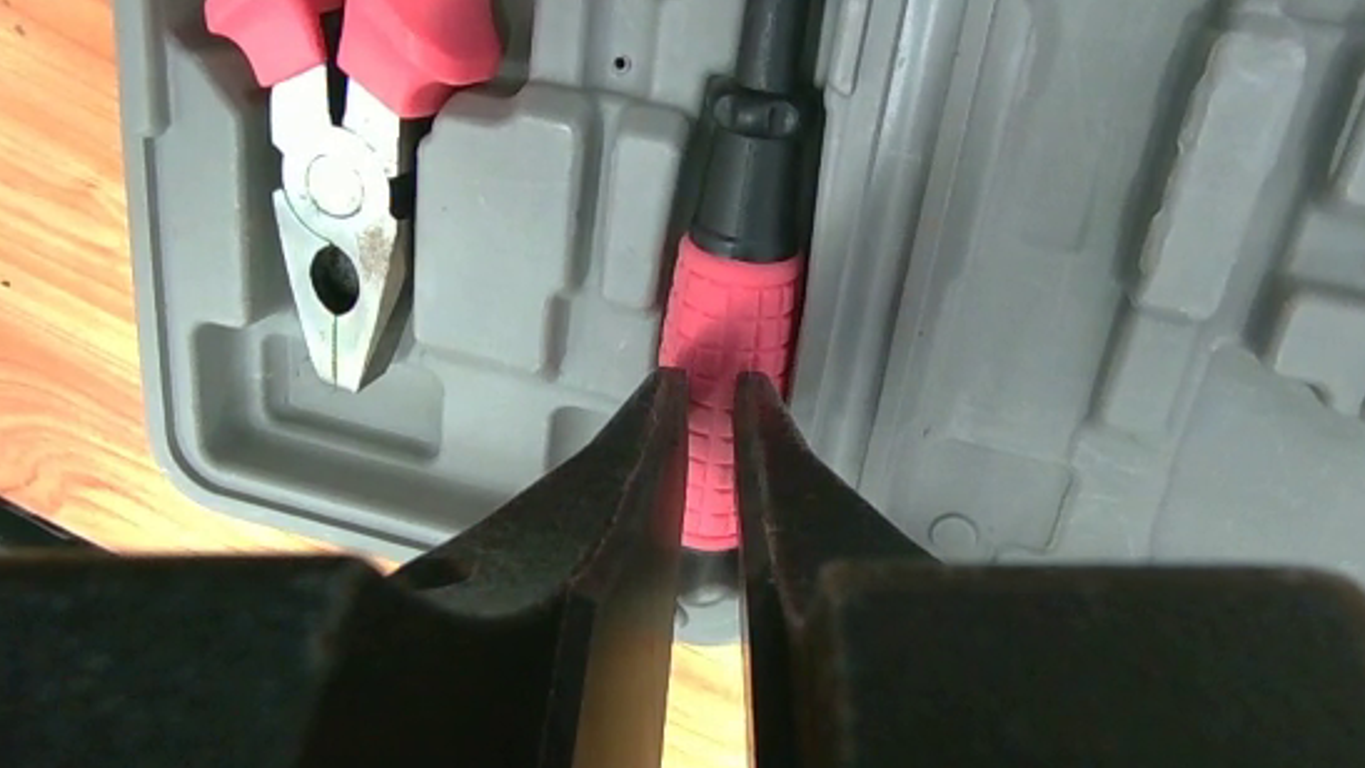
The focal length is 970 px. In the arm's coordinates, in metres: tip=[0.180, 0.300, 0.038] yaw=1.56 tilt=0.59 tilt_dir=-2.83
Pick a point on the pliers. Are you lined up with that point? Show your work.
Pliers: pixel (363, 41)
Spot straight below the gripper: (712, 392)
Gap right in the image ≈ -0.054 m
Gap up in the image ≈ 0.052 m
Image right, in the arm's axes = (cos(yaw), sin(yaw)) = (cos(1.56), sin(1.56)) = (0.011, 1.000)
Image up, in the arm's axes = (-sin(yaw), cos(yaw)) = (-1.000, 0.011)
Move = gap right * image right + gap up * image up = -0.054 * (0.011, 1.000) + 0.052 * (-1.000, 0.011) = (-0.053, -0.053) m
Target = tip + move = (0.180, 0.300) + (-0.053, -0.053) = (0.127, 0.247) m
Length of the move = sqrt((-0.053)^2 + (-0.053)^2) = 0.075 m
Lined up (within 0.02 m)? 0.075 >= 0.02, so no
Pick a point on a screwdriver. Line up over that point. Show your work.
Screwdriver: pixel (739, 258)
Spot straight below the gripper: (712, 392)
Gap right in the image ≈ 0.004 m
Gap up in the image ≈ 0.022 m
Image right, in the arm's axes = (cos(yaw), sin(yaw)) = (cos(1.56), sin(1.56)) = (0.011, 1.000)
Image up, in the arm's axes = (-sin(yaw), cos(yaw)) = (-1.000, 0.011)
Move = gap right * image right + gap up * image up = 0.004 * (0.011, 1.000) + 0.022 * (-1.000, 0.011) = (-0.022, 0.004) m
Target = tip + move = (0.180, 0.300) + (-0.022, 0.004) = (0.158, 0.304) m
Length of the move = sqrt((-0.022)^2 + 0.004^2) = 0.022 m
Lined up before moving (within 0.02 m)? 0.022 >= 0.02, so no
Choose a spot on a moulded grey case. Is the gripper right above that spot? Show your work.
Moulded grey case: pixel (1184, 265)
Spot straight below the gripper: (712, 392)
Gap right in the image ≈ 0.068 m
Gap up in the image ≈ 0.023 m
Image right, in the arm's axes = (cos(yaw), sin(yaw)) = (cos(1.56), sin(1.56)) = (0.011, 1.000)
Image up, in the arm's axes = (-sin(yaw), cos(yaw)) = (-1.000, 0.011)
Move = gap right * image right + gap up * image up = 0.068 * (0.011, 1.000) + 0.023 * (-1.000, 0.011) = (-0.022, 0.068) m
Target = tip + move = (0.180, 0.300) + (-0.022, 0.068) = (0.158, 0.368) m
Length of the move = sqrt((-0.022)^2 + 0.068^2) = 0.071 m
Lined up (within 0.02 m)? 0.071 >= 0.02, so no
